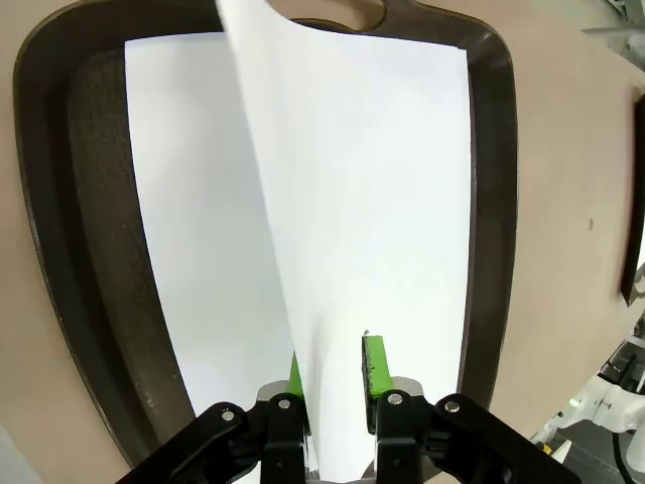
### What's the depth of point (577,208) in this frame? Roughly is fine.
0.35 metres

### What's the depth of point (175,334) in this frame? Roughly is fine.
0.18 metres

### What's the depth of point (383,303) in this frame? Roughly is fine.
0.24 metres

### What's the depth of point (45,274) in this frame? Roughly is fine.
0.14 metres

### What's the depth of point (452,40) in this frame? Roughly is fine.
0.20 metres

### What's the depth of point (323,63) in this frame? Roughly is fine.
0.18 metres

